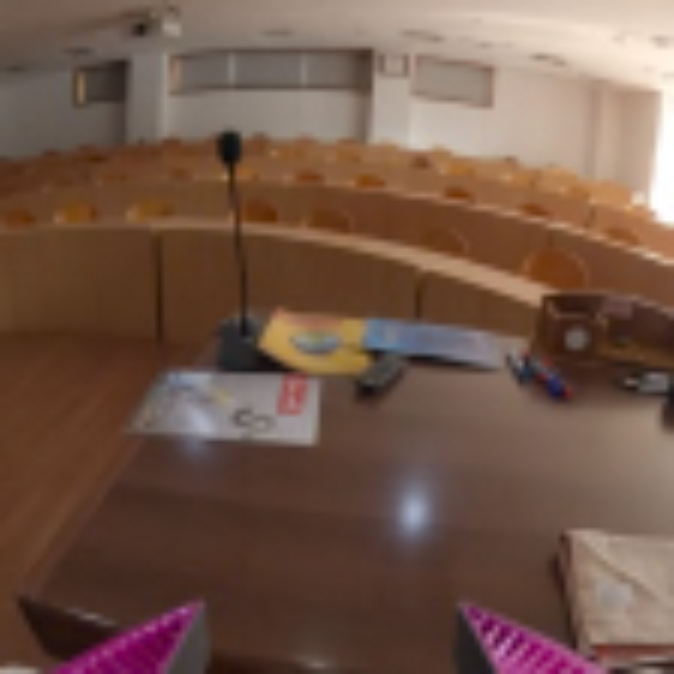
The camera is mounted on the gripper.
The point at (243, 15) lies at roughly 13.6 feet from the camera.
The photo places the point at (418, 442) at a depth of 2.4 feet.
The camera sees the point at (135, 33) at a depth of 11.9 feet.
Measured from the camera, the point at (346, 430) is 2.5 feet away.
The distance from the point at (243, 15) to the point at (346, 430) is 15.4 feet.
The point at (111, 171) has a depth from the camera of 16.3 feet.
